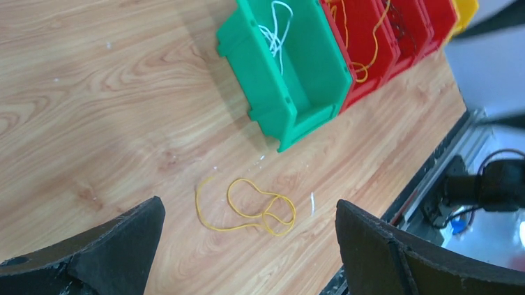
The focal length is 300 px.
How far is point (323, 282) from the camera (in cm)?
43.8
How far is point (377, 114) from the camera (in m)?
0.541
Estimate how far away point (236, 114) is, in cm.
38.8
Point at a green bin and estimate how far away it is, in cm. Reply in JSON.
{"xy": [312, 70], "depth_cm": 42.0}
